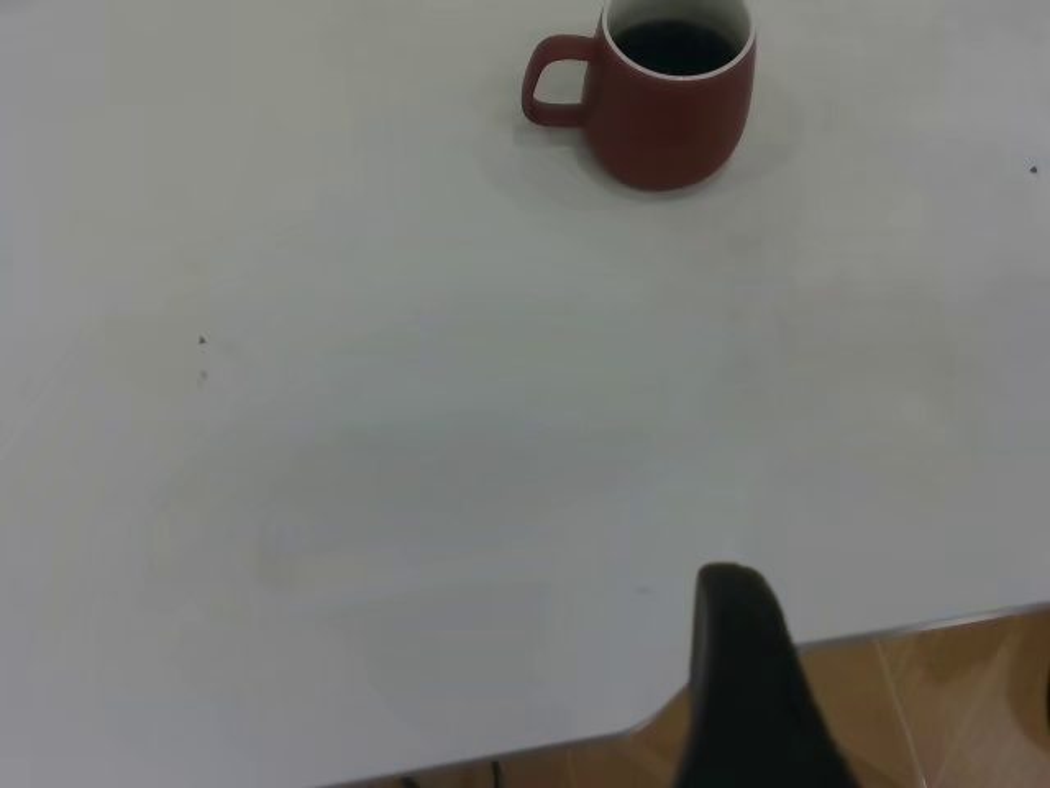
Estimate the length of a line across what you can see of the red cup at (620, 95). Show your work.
Actual size ≈ 12.3 cm
Edge pixels: (522, 95), (750, 95)
Apparent size = 750 − 522 = 228 px
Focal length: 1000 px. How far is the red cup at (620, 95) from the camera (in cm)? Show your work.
Depth = focal length × actual size ÷ apparent size = 1000 × 12.3 ÷ 228 = 53.9 cm
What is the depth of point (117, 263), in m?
0.548
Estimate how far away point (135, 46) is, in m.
0.616
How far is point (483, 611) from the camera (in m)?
0.466
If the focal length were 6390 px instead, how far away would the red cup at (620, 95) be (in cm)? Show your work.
Depth = focal length × actual size ÷ apparent size = 6390 × 12.3 ÷ 228 = 344.7 cm
